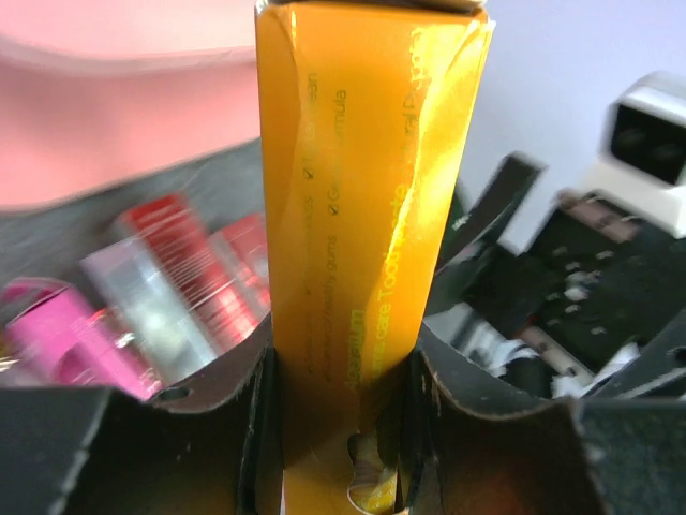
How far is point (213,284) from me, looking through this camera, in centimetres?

37.1 centimetres

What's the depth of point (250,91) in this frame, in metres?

0.507 metres

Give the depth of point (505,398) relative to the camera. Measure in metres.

0.068 metres

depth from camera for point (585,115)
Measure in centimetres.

65.7 centimetres

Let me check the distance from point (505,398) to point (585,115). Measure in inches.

28.7 inches

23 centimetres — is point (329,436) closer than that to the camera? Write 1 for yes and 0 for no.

1

